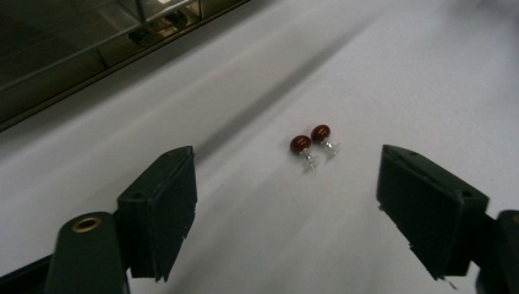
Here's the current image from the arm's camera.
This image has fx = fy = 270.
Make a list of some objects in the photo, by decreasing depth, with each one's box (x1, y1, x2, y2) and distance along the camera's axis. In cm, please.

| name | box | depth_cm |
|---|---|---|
| red bead stud earring | [311, 125, 340, 156] | 14.5 |
| red bead stud earring | [290, 135, 317, 169] | 14.4 |

